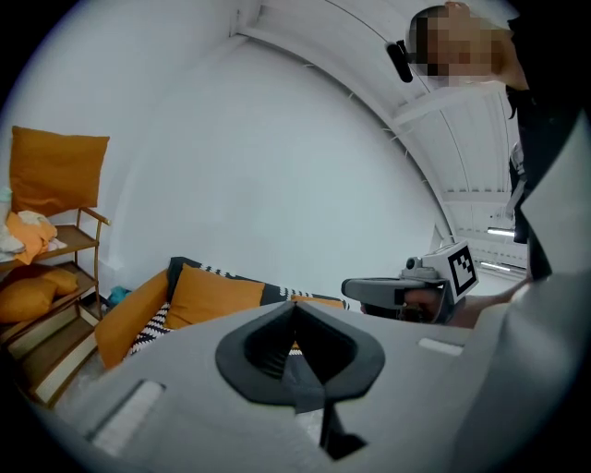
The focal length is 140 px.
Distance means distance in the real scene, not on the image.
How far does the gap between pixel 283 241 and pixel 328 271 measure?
1.690ft

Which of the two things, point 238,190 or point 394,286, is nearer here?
point 394,286

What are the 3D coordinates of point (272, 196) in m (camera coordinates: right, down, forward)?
(-0.170, -0.281, 1.011)

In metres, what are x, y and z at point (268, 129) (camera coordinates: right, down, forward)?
(-0.217, -0.825, 0.942)

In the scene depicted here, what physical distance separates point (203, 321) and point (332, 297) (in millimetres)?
1130

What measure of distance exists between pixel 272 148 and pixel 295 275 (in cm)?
104.4

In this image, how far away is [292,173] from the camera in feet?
3.441

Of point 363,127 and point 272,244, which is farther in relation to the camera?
point 363,127

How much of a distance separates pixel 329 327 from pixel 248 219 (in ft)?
3.200

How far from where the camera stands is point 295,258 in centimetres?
111.5

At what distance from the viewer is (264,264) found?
3.382 ft

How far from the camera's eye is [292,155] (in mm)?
1035

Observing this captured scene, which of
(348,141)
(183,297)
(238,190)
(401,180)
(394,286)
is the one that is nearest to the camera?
(394,286)

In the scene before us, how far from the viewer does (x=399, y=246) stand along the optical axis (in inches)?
65.39

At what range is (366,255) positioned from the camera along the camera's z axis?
55.51 inches

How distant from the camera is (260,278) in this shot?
3.371 feet

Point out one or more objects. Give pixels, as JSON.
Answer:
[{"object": "sofa", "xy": [138, 318]}]

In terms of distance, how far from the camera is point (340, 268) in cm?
129.4
